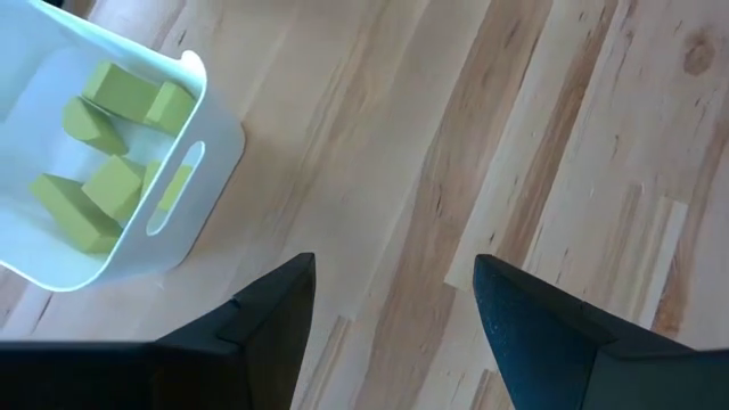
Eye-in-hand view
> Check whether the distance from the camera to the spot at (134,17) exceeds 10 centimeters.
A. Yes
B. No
A.
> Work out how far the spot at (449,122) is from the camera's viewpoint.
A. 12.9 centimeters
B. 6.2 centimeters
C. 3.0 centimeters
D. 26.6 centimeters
D.
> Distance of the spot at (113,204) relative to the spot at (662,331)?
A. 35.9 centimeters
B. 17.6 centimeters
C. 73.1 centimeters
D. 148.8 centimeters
A.
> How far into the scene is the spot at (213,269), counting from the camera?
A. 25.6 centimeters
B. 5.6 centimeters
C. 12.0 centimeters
A.
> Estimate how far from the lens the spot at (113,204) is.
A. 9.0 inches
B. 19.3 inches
A.
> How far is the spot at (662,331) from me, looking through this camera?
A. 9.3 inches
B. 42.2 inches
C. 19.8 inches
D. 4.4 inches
A.
